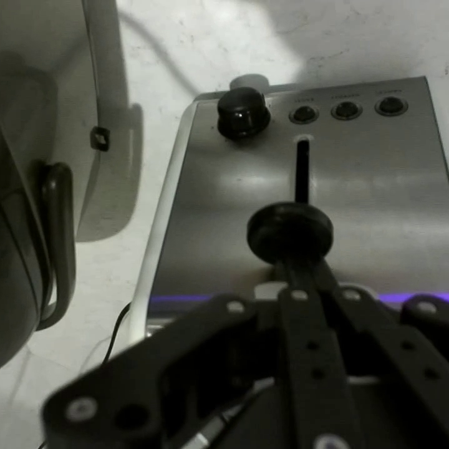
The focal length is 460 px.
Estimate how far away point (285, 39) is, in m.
0.27
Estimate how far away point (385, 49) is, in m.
0.26
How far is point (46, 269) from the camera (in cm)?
23.7
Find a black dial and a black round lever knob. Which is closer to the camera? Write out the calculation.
Black dial: pixel (242, 113), depth: about 23.7 cm
Black round lever knob: pixel (290, 230), depth: about 16.5 cm
Compare the depths: 16.5 < 23.7
Answer: black round lever knob
